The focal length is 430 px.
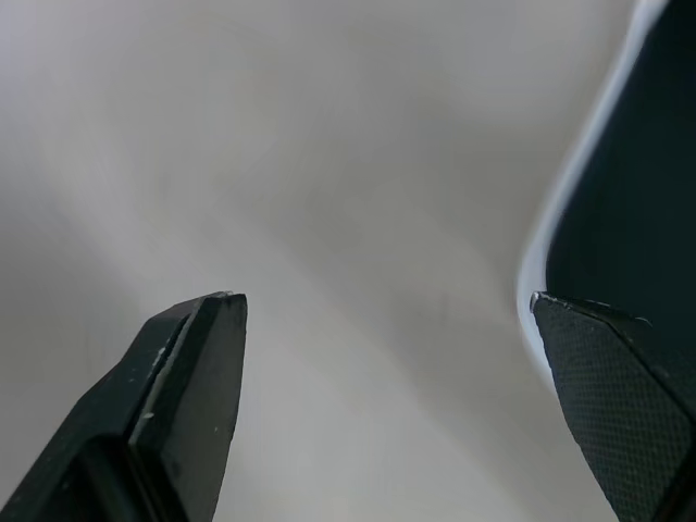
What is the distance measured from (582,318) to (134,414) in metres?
0.08

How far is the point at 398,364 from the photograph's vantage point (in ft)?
0.45

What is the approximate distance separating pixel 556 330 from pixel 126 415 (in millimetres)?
81

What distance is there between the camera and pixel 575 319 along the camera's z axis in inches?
3.22

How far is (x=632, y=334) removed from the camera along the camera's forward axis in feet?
0.22

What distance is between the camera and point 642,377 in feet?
0.20

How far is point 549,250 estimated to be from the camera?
0.435ft

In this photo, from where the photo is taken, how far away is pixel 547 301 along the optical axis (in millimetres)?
94

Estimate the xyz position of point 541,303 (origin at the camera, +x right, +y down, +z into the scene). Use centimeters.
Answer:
(4.4, 0.9, 9.7)

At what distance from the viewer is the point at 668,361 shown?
6.3 centimetres

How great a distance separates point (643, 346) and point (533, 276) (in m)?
0.07

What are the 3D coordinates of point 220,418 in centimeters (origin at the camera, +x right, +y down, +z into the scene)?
(-2.3, 2.8, 7.6)

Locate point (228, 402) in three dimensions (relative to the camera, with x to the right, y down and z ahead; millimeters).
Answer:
(-23, 27, 83)

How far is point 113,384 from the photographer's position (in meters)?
0.06

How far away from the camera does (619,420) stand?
0.226ft
